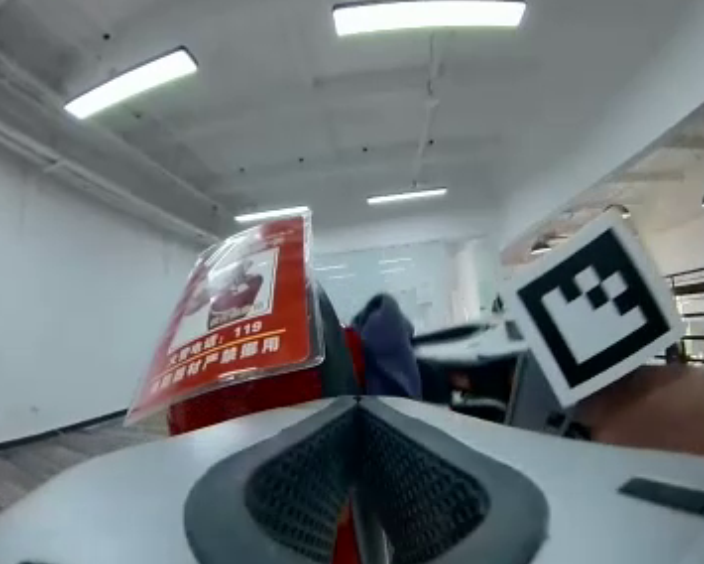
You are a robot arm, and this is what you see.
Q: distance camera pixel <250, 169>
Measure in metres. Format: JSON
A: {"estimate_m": 4.75}
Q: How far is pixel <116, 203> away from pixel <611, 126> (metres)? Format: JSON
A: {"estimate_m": 6.08}
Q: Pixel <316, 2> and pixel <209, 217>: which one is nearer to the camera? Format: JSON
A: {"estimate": "pixel <316, 2>"}
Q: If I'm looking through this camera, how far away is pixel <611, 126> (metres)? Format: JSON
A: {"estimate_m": 2.11}
